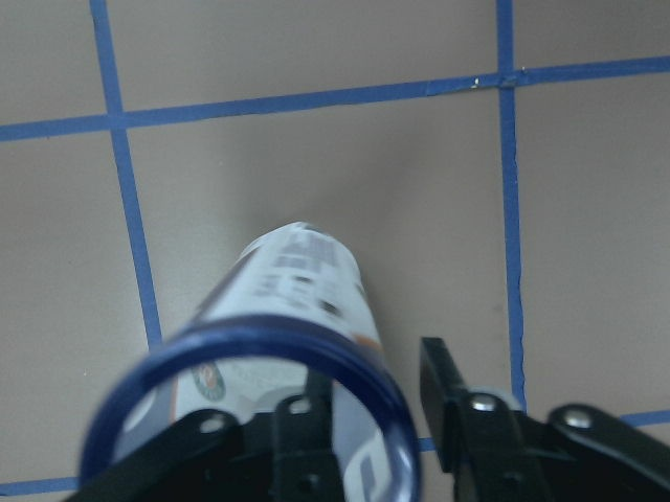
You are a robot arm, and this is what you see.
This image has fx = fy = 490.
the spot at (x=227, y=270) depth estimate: 32 cm.
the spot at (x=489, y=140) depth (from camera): 31 cm.
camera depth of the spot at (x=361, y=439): 15 cm.
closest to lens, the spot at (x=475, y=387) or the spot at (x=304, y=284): The spot at (x=304, y=284).
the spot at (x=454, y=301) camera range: 33 cm.
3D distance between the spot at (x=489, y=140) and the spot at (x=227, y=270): 19 cm.
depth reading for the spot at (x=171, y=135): 30 cm.
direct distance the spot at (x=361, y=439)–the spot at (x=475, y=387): 20 cm.
